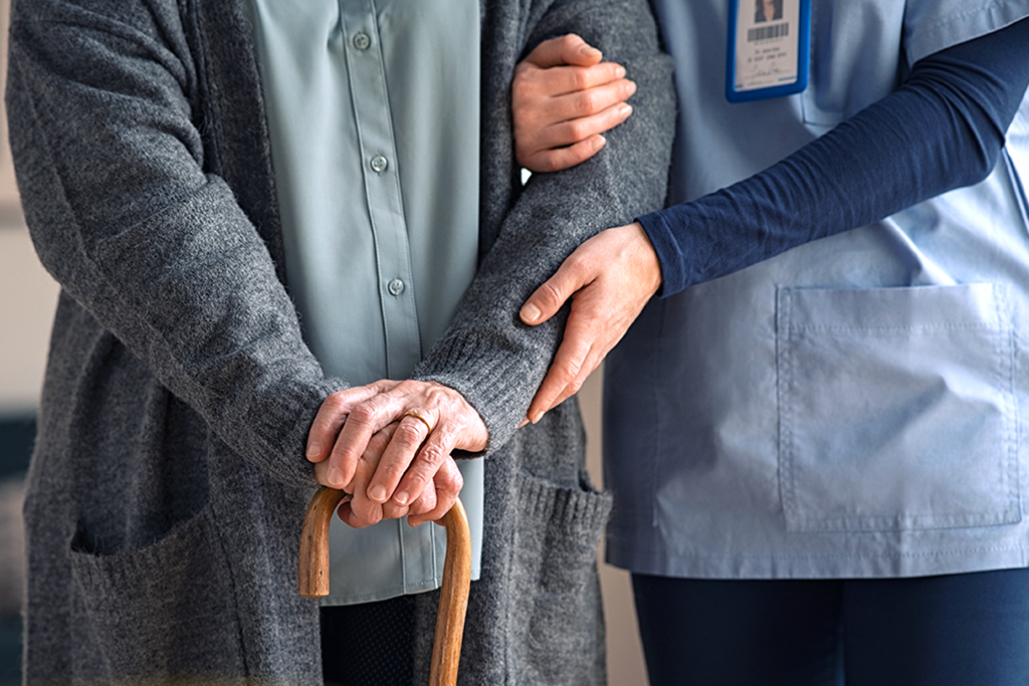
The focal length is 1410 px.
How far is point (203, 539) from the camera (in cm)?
101.6
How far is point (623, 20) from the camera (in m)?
1.083
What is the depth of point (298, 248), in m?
1.006
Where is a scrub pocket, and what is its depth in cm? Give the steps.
Position in the image: (897, 408)
Opposite edges: (876, 290), (915, 528)
Apparent size = sqrt((915 - 876)^2 + (528 - 290)^2) = 241 px
Actual size: about 18.0 cm
Depth = focal length * actual size / apparent size = 1410 * 18.0 / 241 = 105.3 cm
